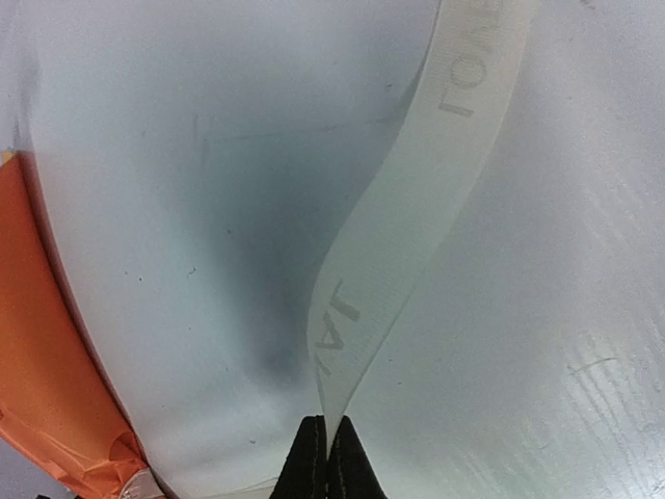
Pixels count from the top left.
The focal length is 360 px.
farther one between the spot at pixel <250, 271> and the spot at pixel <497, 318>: The spot at pixel <250, 271>.
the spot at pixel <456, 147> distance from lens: 8.3 centimeters.
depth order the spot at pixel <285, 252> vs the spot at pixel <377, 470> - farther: The spot at pixel <285, 252>.
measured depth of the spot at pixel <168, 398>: 17.0 centimeters.
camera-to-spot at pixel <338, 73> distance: 9.4 centimeters.
